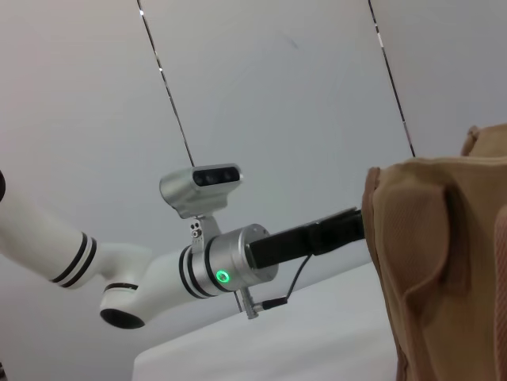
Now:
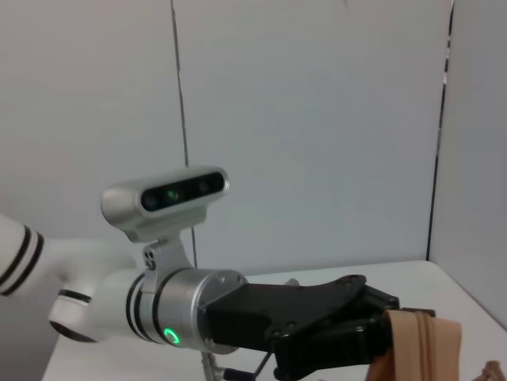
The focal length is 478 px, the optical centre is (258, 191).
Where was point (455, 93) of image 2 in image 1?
[401, 95]
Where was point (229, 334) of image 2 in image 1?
moved
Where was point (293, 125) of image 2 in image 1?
[282, 154]
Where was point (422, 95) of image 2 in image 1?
[376, 104]
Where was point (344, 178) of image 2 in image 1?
[338, 188]
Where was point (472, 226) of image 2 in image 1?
hidden
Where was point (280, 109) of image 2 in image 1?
[268, 143]
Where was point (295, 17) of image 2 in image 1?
[258, 70]
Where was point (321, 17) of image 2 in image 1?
[278, 65]
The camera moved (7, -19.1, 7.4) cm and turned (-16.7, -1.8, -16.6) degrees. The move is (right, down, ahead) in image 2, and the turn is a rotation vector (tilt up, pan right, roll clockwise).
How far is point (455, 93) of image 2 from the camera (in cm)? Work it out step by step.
Match in image 1: (401, 95)
Lens distortion: small
Corrected for the turn = (401, 95) rotated by (16.7, 1.8, 16.6) degrees = (477, -9)
Disparity in y = -9 − 93 = -102 px
Pixels from centre = -9 − 191 = -200 px
Depth = (focal length × move down − pixels from centre × move ahead) ÷ disparity = (478 × (-19.1) − (-200) × 7.4) ÷ (-102) = (-9129.8 − (-1480)) ÷ (-102) = -7649.8 ÷ (-102) = 75.0 cm
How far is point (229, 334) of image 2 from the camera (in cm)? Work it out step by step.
Match in image 1: it moved, so can't triangulate
Depth ≈ 29.3 cm
